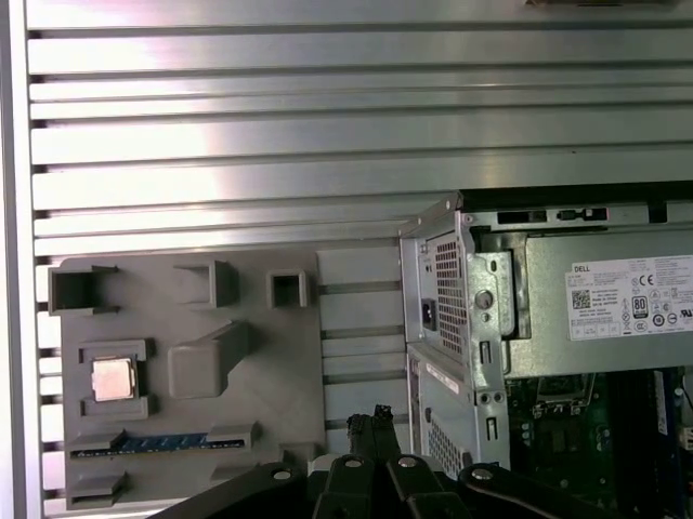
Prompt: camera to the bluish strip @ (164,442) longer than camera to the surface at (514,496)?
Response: Yes

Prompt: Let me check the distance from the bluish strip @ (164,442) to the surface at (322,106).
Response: 0.321 m

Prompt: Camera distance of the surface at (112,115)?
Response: 0.378 m

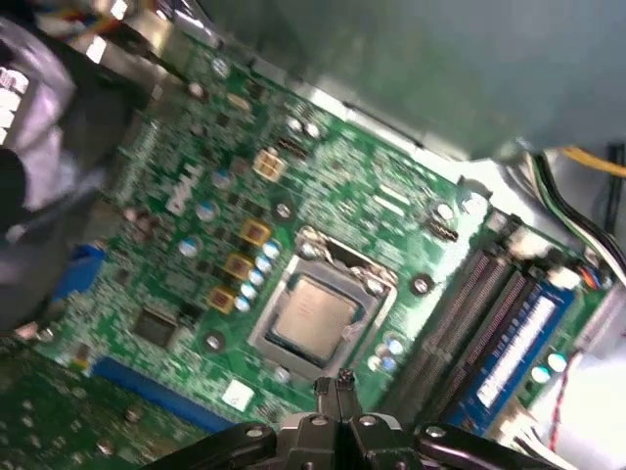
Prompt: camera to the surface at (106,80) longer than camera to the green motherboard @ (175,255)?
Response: No

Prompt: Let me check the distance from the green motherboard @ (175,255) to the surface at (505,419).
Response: 0.173 m

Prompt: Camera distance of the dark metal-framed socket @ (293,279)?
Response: 0.185 m

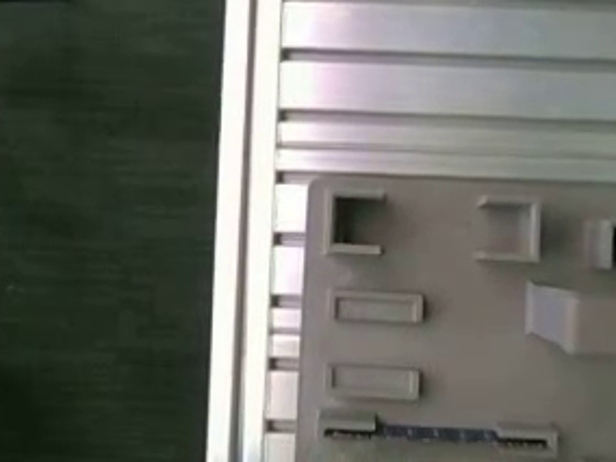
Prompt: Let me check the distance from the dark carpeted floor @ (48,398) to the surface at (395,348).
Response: 1.030 m

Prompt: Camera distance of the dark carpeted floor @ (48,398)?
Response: 1.433 m

